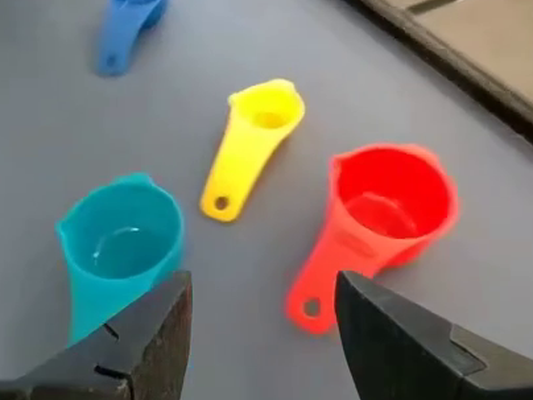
### After an up-down flip of the picture, where would the blue measuring cup at [120, 230] sit relative to the red cup at [392, 209]: right or left?
left

### A person faces the camera. To push the blue measuring cup at [120, 230] toward the red cup at [392, 209], which way should they slide it, their right or left?
left

